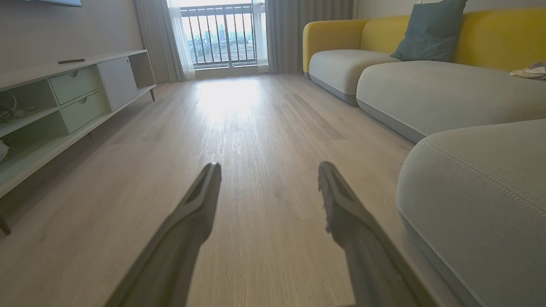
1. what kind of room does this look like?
it looks like a living room with a light wood-look floor.
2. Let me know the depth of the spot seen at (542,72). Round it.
Approx. 0.96 m
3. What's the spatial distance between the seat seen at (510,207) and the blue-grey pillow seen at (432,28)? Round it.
Approx. 1.62 m
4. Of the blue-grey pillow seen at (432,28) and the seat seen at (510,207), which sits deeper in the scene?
The blue-grey pillow
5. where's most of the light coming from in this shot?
it's daylight coming in from the far end of the room, and it leaves a bright glare on the floor.
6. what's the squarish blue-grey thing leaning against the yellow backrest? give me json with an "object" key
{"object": "pillow"}
